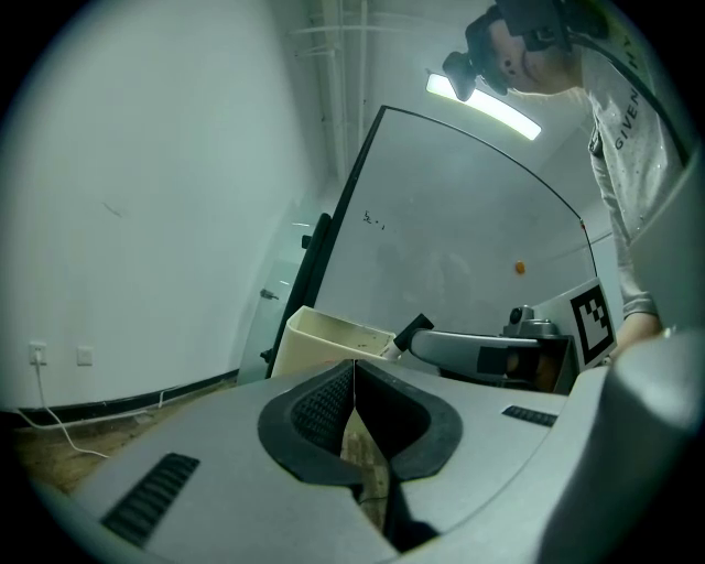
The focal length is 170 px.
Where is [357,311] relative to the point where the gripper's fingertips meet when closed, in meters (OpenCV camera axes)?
(-0.002, -0.007, 0.152)

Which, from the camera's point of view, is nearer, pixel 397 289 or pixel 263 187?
pixel 397 289

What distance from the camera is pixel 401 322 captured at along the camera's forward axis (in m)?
0.26

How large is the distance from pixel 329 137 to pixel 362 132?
0.57 meters

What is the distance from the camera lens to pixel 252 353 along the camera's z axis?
1.68 metres

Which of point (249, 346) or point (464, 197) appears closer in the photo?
point (464, 197)

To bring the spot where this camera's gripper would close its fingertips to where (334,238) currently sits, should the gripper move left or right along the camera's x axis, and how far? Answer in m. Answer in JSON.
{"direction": "left", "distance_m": 0.043}

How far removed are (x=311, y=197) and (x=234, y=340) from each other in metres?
2.33

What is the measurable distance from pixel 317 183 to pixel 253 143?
1519 millimetres

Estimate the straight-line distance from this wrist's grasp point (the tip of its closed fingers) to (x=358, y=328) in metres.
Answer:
0.09

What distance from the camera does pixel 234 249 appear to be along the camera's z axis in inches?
53.36

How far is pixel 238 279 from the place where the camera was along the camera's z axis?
1481 millimetres

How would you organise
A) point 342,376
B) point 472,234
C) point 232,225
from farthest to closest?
1. point 232,225
2. point 472,234
3. point 342,376

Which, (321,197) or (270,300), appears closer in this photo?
(270,300)

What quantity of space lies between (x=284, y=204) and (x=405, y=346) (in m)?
2.28

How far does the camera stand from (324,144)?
2403 mm

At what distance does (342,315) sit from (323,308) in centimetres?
3.2

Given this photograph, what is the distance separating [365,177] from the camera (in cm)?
33.7

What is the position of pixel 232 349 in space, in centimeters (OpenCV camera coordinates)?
(-131.3, 73.5, 150.3)

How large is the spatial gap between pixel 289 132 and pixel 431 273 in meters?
2.40

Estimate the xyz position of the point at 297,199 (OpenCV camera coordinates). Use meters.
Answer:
(-0.803, -1.190, 2.185)

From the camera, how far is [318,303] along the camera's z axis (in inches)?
10.34

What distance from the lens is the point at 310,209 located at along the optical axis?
8.425 feet

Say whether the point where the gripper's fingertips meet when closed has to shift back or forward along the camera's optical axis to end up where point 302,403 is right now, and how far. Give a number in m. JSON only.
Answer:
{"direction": "back", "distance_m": 0.050}

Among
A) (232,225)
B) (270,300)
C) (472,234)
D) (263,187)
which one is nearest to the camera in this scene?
(472,234)

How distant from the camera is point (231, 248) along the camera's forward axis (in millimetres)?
1326

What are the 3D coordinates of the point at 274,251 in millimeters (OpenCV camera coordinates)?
(-992, -386, 1957)
